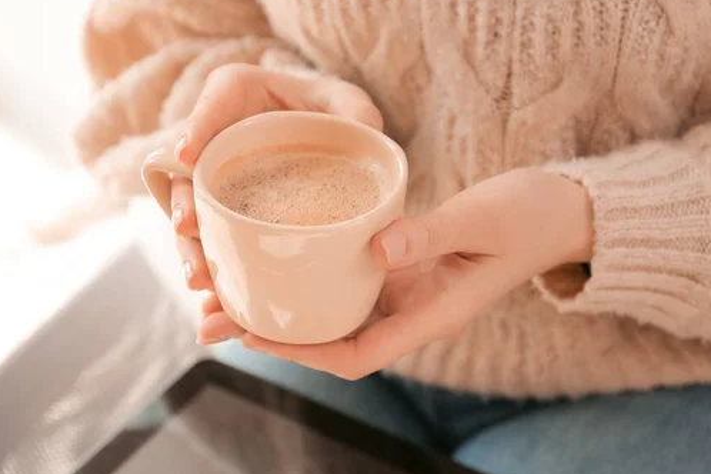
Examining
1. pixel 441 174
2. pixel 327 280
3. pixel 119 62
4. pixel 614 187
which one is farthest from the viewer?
pixel 119 62

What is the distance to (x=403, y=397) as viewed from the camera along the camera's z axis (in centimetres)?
82

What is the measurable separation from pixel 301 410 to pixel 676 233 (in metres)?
0.35

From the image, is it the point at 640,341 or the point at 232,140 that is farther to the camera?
the point at 640,341

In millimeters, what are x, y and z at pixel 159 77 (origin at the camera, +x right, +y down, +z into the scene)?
(-184, -149, 761)

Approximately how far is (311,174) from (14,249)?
96 cm

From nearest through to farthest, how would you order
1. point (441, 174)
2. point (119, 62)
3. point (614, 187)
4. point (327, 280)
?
point (327, 280), point (614, 187), point (441, 174), point (119, 62)

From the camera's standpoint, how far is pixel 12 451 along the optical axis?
27.7 inches

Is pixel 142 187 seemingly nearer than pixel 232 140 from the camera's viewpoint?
No

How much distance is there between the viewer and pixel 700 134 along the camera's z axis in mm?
631

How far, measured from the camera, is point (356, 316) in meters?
0.48

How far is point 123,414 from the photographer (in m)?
0.74

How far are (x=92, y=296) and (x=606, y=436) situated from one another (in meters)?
0.53

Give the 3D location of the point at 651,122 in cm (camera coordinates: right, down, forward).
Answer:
(23, -9, 64)

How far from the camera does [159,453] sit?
2.23 feet

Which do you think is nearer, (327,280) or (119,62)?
(327,280)

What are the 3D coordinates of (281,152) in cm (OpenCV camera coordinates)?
(-4, -5, 48)

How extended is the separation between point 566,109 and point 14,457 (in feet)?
1.79

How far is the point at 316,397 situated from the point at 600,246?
0.32 m

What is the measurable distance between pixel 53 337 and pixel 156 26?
1.05 feet

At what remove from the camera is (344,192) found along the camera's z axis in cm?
45

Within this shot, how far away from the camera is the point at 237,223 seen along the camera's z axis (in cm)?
40

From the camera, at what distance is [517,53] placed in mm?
608
